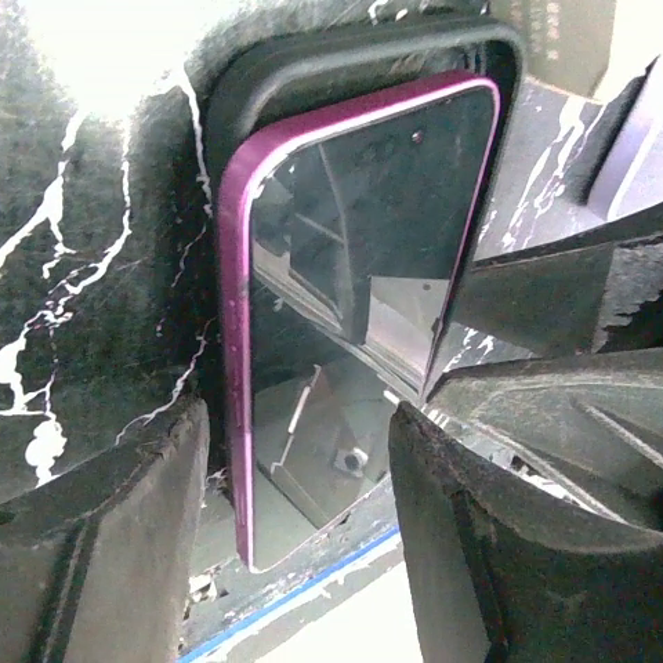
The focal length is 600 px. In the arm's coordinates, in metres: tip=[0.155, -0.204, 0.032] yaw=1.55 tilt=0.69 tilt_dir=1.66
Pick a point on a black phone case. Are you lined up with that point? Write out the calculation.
Black phone case: at (352, 57)
Going straight down, the gripper lands at: (291, 404)
Offset right in the picture ≈ 0.020 m
Offset up in the picture ≈ 0.077 m
Picture right, in the arm's axes = (cos(yaw), sin(yaw)) = (cos(1.55), sin(1.55)) = (0.021, 1.000)
Picture up, in the arm's axes = (-sin(yaw), cos(yaw)) = (-1.000, 0.021)
Move = offset right × picture right + offset up × picture up = 0.020 × (0.021, 1.000) + 0.077 × (-1.000, 0.021) = (-0.077, 0.022) m
Target = tip + move = (0.155, -0.204) + (-0.077, 0.022) = (0.078, -0.182) m
Distance to move = √((-0.077)² + 0.022²) = 0.080 m
Lined up (within 0.02 m)? 0.080 ≥ 0.02, so no
